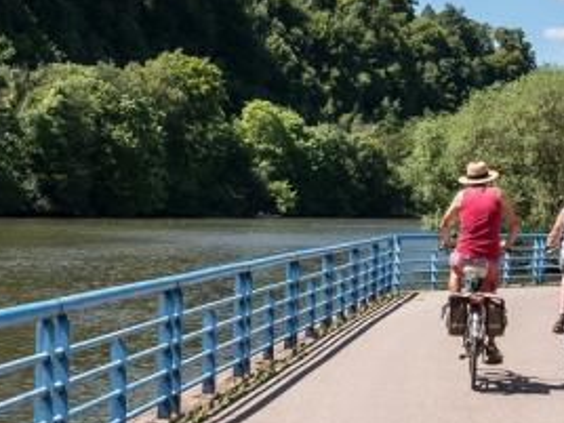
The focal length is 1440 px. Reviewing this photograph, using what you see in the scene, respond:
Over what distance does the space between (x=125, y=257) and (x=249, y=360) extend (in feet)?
120

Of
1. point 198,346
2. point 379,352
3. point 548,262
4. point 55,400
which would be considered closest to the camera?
point 55,400

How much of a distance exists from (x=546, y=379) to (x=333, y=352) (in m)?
3.24

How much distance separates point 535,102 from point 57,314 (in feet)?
159

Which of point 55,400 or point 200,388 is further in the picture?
point 200,388

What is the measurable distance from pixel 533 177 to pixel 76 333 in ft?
105

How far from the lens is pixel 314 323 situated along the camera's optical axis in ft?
61.5

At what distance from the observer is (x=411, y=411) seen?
11.8 m

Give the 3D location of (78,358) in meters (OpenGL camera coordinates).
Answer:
(-3.27, -2.38, -23.01)

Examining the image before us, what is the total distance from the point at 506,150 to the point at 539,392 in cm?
4189

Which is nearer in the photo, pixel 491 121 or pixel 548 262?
pixel 548 262

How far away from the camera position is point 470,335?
1325 centimetres

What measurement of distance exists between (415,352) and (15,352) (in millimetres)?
8148

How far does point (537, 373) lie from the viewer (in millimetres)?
14729

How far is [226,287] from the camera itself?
36.3 metres

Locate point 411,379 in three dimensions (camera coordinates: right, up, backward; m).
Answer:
(1.24, -1.62, -14.01)

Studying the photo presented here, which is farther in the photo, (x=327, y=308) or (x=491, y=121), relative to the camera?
(x=491, y=121)

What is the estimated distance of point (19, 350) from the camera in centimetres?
2281

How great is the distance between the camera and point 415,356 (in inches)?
641

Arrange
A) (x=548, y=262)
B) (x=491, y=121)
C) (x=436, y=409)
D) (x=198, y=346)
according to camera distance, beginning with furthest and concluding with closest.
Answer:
(x=491, y=121), (x=548, y=262), (x=198, y=346), (x=436, y=409)

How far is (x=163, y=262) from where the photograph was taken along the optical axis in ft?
158

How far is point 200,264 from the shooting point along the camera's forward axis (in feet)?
157

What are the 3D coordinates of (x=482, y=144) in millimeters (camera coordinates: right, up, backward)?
(7500, 2521, -54706)
